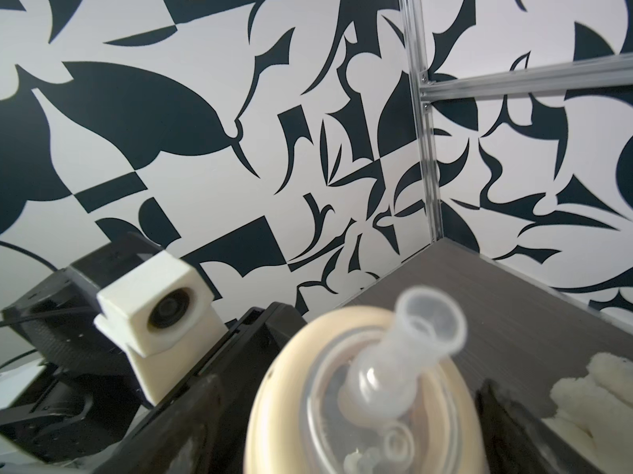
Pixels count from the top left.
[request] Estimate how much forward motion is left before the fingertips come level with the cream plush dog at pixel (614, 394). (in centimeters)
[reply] 14.7
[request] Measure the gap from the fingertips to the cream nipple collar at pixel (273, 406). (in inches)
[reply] 1.7
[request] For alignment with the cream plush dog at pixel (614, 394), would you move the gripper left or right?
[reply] right
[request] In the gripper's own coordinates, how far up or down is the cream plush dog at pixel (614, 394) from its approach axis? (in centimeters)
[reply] 20.9 down
